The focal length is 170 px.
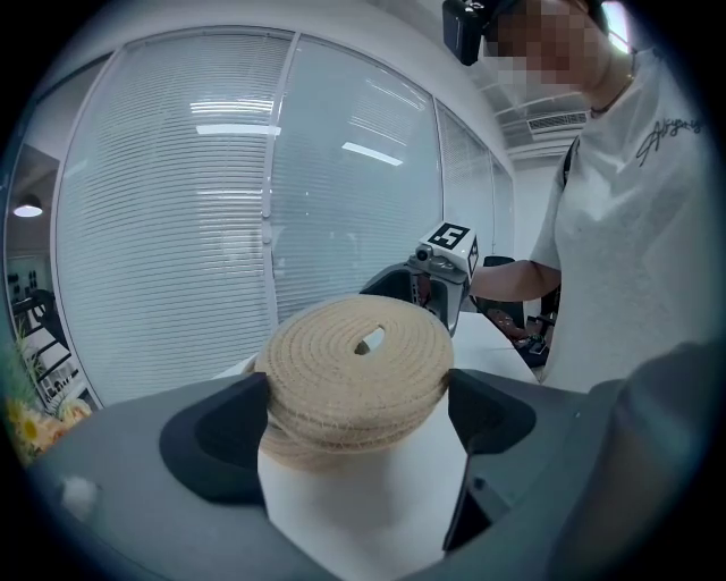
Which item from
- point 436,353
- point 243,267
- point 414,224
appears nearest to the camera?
point 436,353

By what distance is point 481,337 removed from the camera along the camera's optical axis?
0.417m

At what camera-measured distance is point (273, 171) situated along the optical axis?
0.530 metres

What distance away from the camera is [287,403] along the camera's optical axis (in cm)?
8.1

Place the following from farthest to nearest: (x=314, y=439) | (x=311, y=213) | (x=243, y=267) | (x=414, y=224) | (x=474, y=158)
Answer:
1. (x=474, y=158)
2. (x=414, y=224)
3. (x=311, y=213)
4. (x=243, y=267)
5. (x=314, y=439)

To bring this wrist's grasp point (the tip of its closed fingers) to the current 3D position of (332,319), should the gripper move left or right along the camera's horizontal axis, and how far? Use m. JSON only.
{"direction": "left", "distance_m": 0.032}

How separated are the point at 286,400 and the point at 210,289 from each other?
0.662 meters

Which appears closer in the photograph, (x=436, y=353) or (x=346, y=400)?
(x=346, y=400)

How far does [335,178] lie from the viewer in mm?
661

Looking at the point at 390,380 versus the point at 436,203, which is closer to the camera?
the point at 390,380

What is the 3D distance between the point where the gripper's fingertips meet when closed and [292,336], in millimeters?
65

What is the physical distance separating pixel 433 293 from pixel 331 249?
1.800ft

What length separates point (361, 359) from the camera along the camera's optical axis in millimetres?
105

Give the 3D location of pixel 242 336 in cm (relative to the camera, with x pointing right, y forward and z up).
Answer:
(-48.4, 57.8, -18.6)

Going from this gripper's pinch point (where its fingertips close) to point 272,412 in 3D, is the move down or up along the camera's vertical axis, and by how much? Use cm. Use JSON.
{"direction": "down", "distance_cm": 2.2}

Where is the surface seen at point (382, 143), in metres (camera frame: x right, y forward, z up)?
(0.095, 0.743, 0.777)

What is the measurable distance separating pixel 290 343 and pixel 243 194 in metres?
0.667

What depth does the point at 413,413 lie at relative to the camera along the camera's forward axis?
8.1cm

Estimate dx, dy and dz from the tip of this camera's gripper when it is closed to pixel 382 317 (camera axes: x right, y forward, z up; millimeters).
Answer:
(5, 15, 33)

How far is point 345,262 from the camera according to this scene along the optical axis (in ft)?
2.501

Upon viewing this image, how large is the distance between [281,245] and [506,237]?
9.127ft

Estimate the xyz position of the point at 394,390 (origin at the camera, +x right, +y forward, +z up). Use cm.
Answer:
(1.6, 8.7, -5.7)

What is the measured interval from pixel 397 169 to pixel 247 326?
105.4cm

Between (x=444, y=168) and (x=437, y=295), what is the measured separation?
125.8cm

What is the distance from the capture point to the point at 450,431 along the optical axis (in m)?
0.158

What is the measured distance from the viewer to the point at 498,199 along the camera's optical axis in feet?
5.555

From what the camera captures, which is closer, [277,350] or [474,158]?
[277,350]
